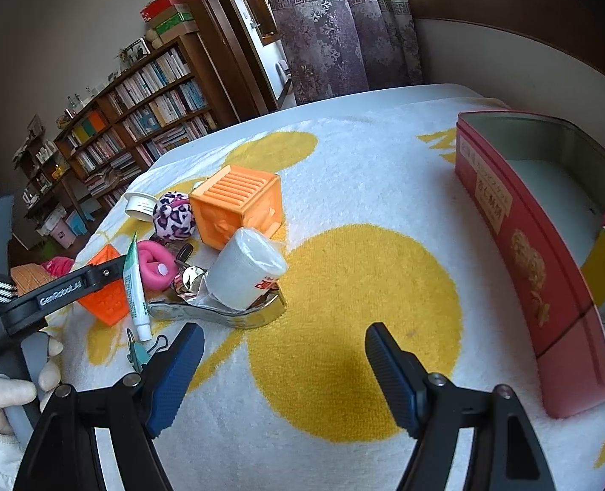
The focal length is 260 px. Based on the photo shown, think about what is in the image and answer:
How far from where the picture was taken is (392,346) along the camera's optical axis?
92mm

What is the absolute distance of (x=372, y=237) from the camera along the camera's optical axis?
0.196m

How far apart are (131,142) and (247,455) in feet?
6.900

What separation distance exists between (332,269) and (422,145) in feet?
0.663

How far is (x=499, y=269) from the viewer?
0.143m

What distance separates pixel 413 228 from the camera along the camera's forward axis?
0.625ft

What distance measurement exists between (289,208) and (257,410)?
0.181m

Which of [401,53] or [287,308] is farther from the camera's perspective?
[401,53]

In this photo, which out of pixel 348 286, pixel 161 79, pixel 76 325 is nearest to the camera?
pixel 348 286

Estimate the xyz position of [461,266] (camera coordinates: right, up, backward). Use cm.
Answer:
(10.9, -1.3, -15.5)

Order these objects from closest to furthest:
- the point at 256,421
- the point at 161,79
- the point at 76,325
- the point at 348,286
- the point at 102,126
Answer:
the point at 256,421
the point at 348,286
the point at 76,325
the point at 161,79
the point at 102,126

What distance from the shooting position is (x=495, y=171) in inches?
5.51

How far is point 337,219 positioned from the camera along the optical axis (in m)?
0.221

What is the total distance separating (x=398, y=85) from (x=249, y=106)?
46.24 inches

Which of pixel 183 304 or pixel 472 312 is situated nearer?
pixel 472 312

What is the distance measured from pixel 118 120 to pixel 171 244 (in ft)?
6.198

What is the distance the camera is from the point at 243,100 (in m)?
1.539

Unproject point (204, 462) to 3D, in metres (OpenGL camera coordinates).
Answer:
(-0.054, -0.126, -0.105)

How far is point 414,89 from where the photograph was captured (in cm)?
44.1

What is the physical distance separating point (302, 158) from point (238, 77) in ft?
5.013

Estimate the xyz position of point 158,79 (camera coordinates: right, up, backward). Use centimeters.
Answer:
(-88.8, 108.0, -123.8)

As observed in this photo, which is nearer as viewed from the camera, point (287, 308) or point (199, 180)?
point (287, 308)

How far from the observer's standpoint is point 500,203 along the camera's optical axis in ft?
0.463
